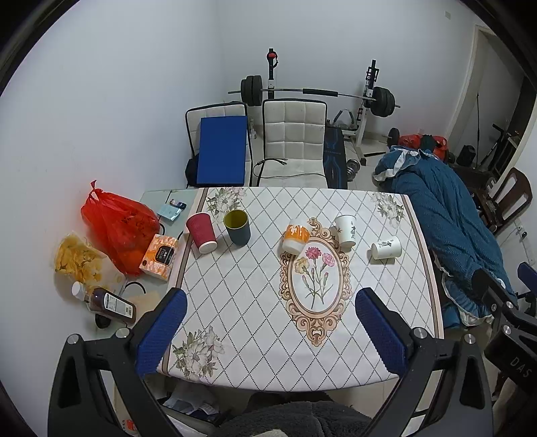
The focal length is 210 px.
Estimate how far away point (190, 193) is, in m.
0.808
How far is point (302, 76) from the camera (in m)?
1.769
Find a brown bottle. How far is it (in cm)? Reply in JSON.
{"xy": [107, 303], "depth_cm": 39.2}
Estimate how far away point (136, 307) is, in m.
0.531
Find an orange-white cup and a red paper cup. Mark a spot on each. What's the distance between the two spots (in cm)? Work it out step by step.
Orange-white cup: at (295, 238), depth: about 58.9 cm
Red paper cup: at (201, 233), depth: about 61.4 cm
Offset across the image: about 28.5 cm
Depth offset = 61.4 - 58.9 = 2.5 cm
Straight-line distance = sqrt(offset across the image^2 + depth offset^2) = sqrt(28.5^2 + 2.5^2) = 28.6 cm
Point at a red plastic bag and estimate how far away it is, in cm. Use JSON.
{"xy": [117, 228], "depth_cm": 51.9}
